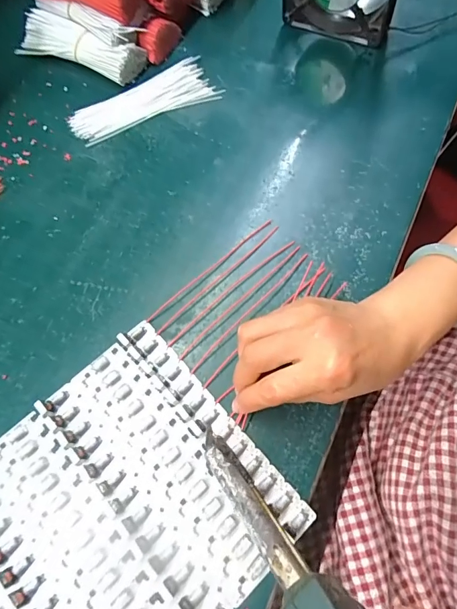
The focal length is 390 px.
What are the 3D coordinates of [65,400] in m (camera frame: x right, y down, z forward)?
(-0.124, 0.073, 0.310)

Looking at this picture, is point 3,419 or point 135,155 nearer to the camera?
point 3,419

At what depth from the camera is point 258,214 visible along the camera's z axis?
0.36 meters

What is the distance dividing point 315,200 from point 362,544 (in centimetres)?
29.2

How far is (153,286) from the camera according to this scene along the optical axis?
13.57 inches

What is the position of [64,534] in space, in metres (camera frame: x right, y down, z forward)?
(-0.110, 0.155, 0.278)

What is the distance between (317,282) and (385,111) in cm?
21.2

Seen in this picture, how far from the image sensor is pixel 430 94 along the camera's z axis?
392 millimetres

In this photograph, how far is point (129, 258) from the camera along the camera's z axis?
0.36 m

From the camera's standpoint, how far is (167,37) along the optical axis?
1.436 ft

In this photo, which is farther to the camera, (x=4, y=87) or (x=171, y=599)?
(x=4, y=87)

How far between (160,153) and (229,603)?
379 millimetres

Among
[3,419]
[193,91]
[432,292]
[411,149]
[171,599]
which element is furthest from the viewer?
[193,91]

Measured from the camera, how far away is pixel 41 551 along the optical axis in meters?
0.28

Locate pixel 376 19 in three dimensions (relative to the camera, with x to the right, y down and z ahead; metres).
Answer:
(0.157, -0.302, 0.395)

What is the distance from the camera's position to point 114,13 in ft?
1.35

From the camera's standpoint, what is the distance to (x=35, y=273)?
35.8 cm

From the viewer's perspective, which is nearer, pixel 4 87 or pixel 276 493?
pixel 276 493

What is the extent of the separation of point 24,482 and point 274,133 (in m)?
0.38

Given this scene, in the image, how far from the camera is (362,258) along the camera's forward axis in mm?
332

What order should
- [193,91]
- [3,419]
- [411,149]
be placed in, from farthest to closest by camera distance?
1. [193,91]
2. [411,149]
3. [3,419]

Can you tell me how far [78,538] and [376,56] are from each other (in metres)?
0.53

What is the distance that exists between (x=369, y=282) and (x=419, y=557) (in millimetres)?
214
